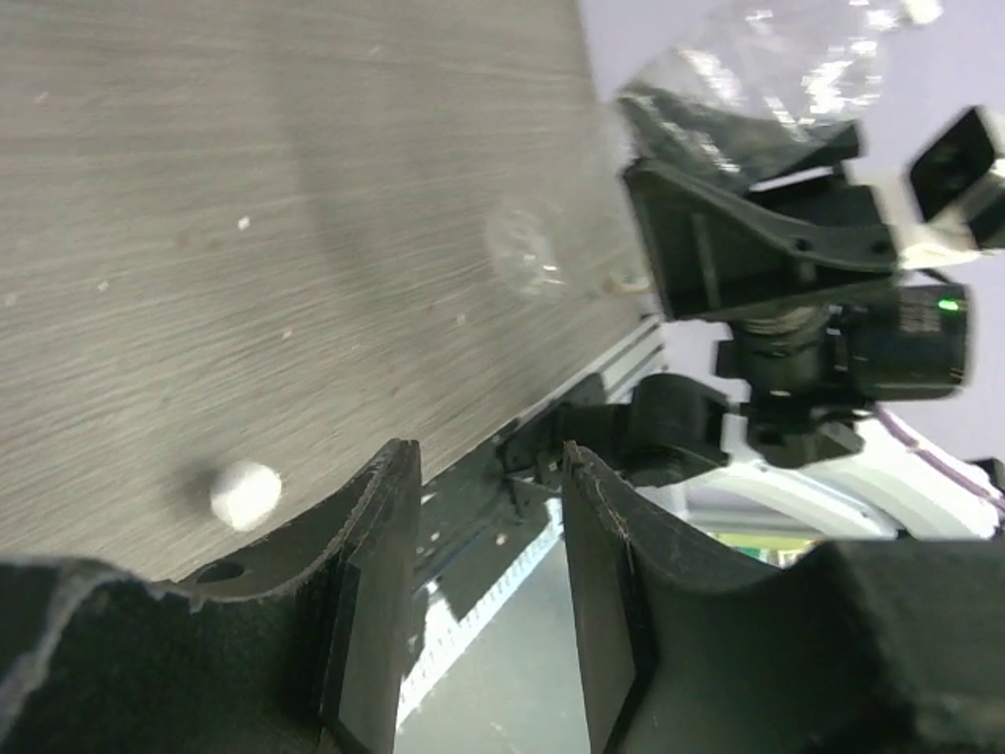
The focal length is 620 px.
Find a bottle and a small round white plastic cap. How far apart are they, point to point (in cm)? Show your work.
Bottle: at (793, 66), depth ≈ 21.7 cm
Small round white plastic cap: at (245, 490), depth ≈ 28.8 cm
Difference across the image ≈ 27.8 cm
Depth difference = 28.8 - 21.7 = 7.1 cm
Total distance = sqrt(difference across the image^2 + depth difference^2) = sqrt(27.8^2 + 7.1^2) = 28.7 cm
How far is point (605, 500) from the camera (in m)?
0.10
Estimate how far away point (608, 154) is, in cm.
26.1
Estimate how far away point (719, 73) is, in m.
0.23
